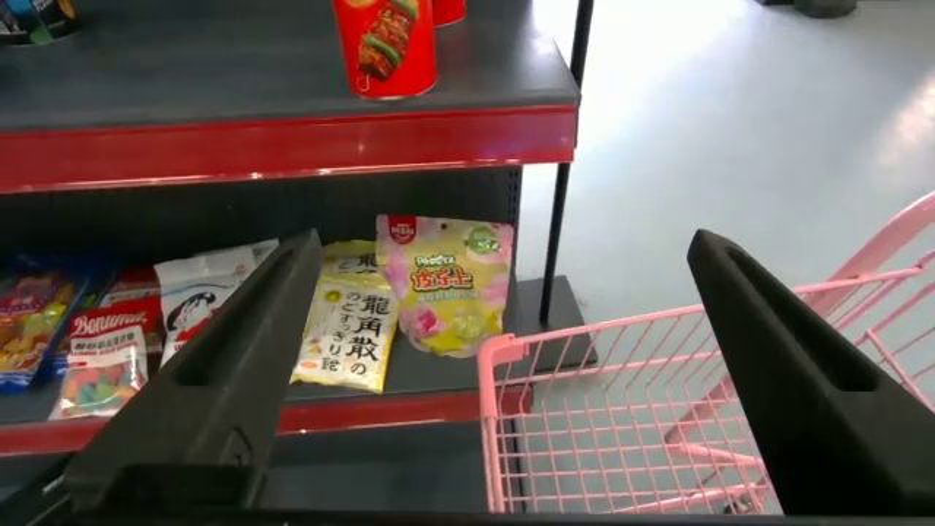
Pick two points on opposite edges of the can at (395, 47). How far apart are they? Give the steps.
True size ~ 6.3 cm
Edges: (342, 50), (434, 45)
Size in the image = sqrt((434 - 342)**2 + (50 - 45)**2) = 92 px
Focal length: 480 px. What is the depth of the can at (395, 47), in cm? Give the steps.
Depth = focal length * true size / size in the image = 480 * 6.3 / 92 = 32.9 cm
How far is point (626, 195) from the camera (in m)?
1.737
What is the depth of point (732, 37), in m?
2.426
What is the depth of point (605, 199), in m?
1.730
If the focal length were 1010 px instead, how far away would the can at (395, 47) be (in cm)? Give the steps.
Depth = focal length * true size / size in the image = 1010 * 6.3 / 92 = 69.2 cm
